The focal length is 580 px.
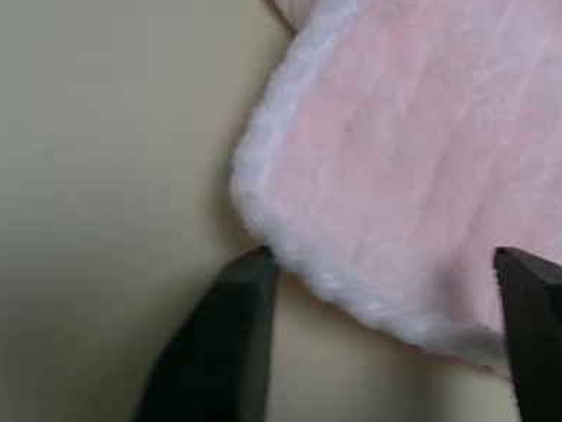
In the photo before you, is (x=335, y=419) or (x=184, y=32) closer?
(x=335, y=419)

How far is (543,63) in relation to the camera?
0.541 feet

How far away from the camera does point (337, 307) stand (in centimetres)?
14.3

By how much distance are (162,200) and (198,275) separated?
0.023 meters

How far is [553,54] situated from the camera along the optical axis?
0.167m

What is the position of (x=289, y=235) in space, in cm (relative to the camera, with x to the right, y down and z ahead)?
(0.2, 0.5, 12.7)

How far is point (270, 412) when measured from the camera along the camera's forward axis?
0.130m

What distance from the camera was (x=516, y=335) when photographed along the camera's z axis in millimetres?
101

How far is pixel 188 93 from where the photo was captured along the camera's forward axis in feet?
0.548

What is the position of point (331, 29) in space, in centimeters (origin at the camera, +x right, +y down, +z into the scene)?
(1.3, -4.8, 15.0)

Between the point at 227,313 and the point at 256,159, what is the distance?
2.03 inches

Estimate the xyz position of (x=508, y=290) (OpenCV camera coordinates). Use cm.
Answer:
(4.4, 1.6, 10.8)

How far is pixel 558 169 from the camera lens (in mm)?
152

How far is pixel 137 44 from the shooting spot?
0.172 meters

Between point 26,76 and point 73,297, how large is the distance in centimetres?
6.5

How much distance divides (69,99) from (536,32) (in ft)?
0.452

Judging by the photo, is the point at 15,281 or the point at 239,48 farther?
the point at 239,48

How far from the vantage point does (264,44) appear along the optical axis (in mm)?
182

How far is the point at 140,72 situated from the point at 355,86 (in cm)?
6.2

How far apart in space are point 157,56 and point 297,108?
5.3 centimetres
